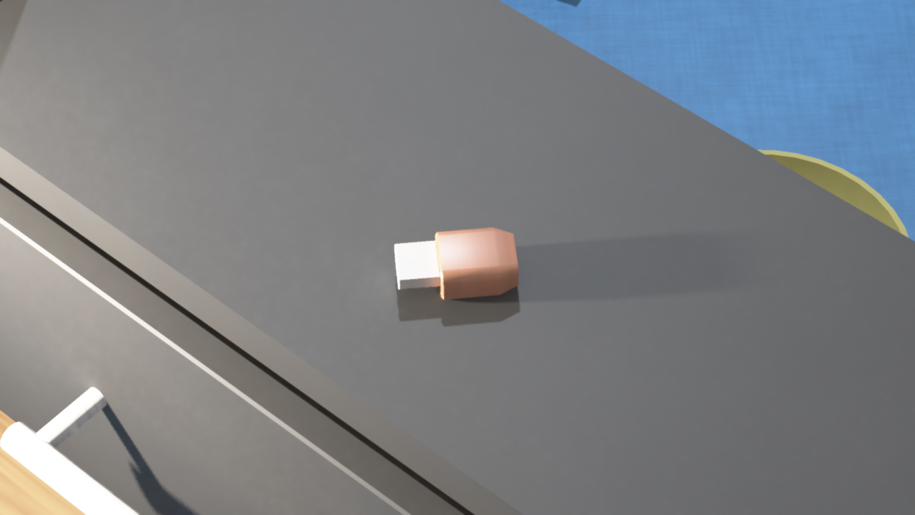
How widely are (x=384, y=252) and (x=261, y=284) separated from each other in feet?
0.13

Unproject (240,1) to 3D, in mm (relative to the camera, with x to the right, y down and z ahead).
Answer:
(-74, -87, 776)

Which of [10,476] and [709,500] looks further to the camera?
[10,476]

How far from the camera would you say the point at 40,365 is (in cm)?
79.6

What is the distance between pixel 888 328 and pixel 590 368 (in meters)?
0.09

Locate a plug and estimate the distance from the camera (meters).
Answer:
(460, 263), 0.684 meters

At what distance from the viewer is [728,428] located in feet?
2.16

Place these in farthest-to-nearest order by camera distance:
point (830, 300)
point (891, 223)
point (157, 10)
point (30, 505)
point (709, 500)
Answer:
1. point (891, 223)
2. point (30, 505)
3. point (157, 10)
4. point (830, 300)
5. point (709, 500)

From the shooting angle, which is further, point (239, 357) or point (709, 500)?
point (239, 357)

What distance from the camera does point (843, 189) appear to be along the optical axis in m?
1.11

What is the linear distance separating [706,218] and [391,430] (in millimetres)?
124

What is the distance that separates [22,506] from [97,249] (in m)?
0.16

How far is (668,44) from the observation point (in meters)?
1.22

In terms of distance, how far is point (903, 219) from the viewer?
1138mm

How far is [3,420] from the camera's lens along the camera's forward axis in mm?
1041

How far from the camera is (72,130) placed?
2.423 ft

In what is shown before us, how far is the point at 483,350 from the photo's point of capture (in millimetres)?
677

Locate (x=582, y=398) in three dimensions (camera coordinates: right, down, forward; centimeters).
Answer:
(3.6, 4.1, 66.5)
